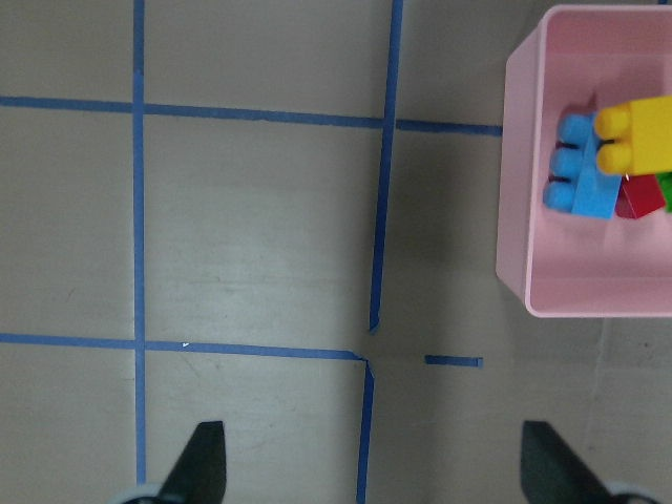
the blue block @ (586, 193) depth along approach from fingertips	12 in
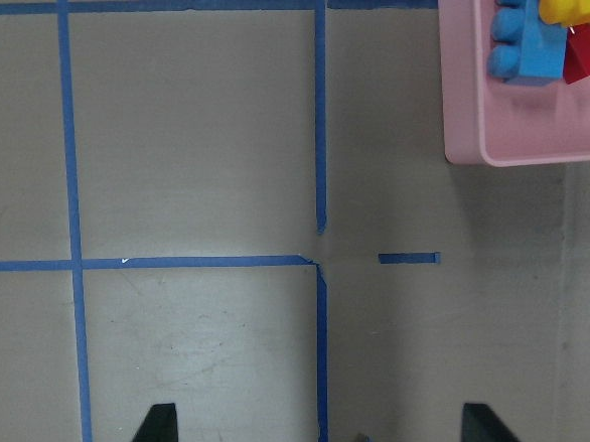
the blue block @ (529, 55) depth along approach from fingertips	11 in
